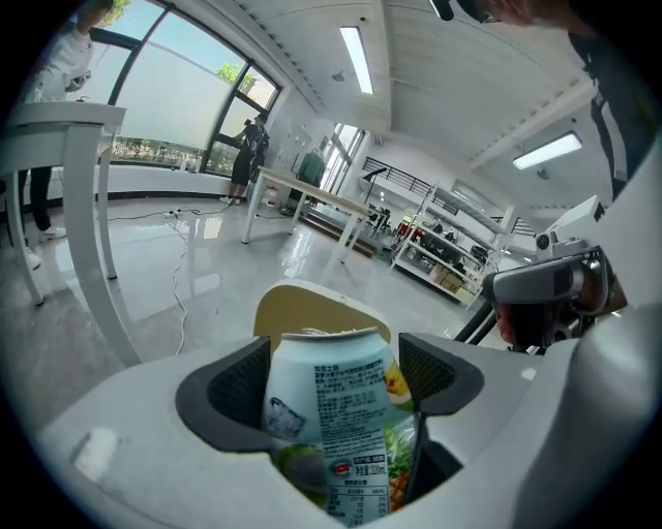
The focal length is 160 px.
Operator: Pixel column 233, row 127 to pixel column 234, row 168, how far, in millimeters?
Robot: 756mm or so.
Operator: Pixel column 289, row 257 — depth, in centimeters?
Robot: Around 155.6cm.
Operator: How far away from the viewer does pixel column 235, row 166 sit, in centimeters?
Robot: Estimated at 215.5cm.
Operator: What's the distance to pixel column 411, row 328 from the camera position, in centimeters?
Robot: Roughly 135.2cm from the viewpoint.
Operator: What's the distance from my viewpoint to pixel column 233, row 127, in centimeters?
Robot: The depth is 189.6cm.
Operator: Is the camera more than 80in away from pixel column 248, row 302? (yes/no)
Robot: No.
